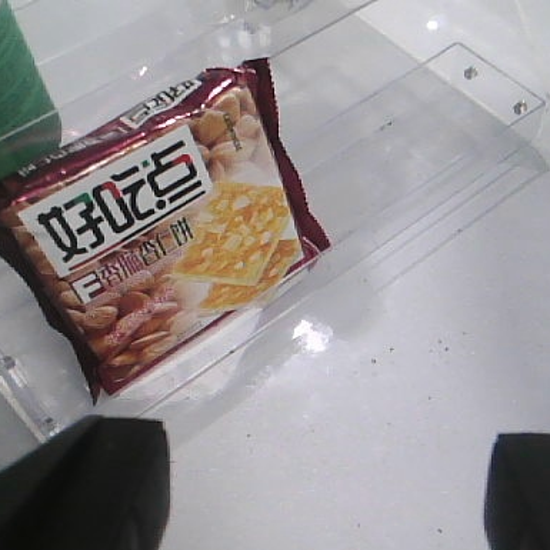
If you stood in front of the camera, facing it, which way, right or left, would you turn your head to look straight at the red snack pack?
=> Right.
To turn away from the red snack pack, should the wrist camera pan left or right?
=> Right.
